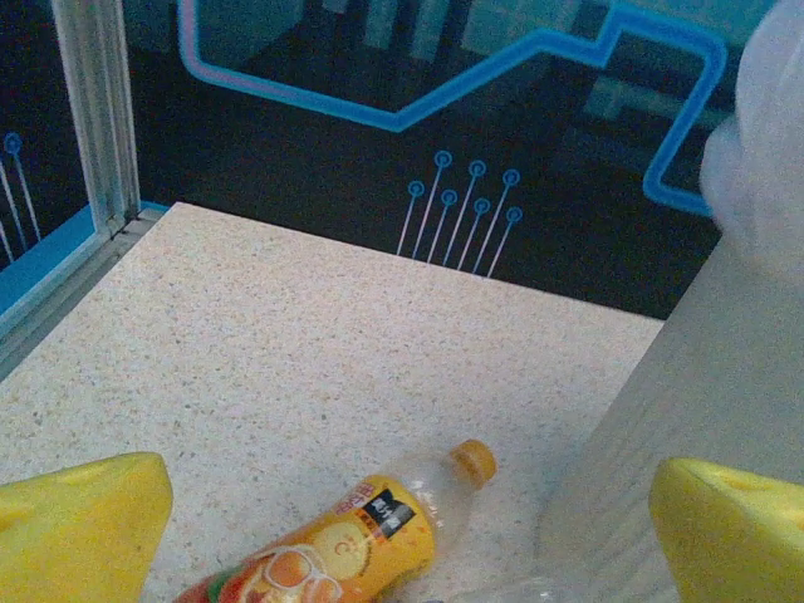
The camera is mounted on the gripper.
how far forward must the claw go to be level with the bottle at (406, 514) approx. 117 millimeters
